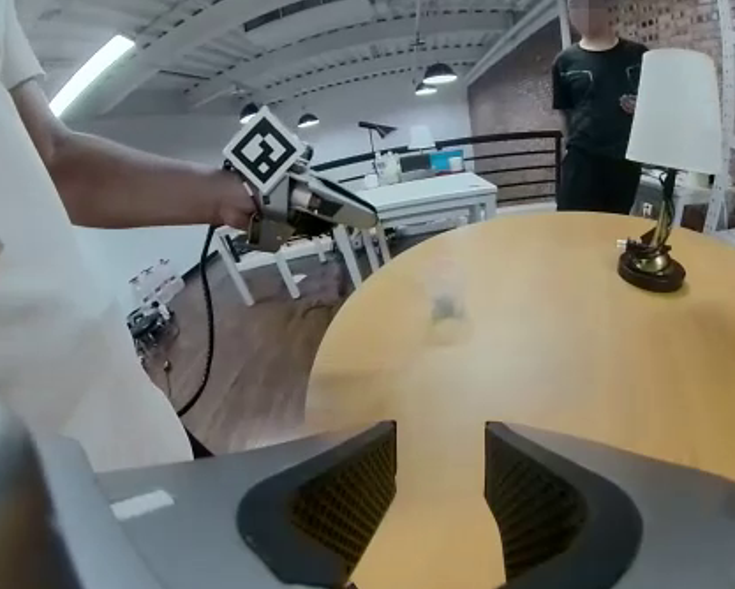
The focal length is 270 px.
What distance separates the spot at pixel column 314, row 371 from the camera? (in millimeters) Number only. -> 402
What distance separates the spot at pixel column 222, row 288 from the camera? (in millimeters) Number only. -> 3315
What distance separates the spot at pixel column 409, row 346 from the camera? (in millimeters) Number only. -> 383
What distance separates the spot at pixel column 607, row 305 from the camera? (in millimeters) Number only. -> 303
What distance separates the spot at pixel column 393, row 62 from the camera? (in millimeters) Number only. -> 4842
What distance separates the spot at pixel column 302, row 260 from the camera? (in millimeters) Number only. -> 3330
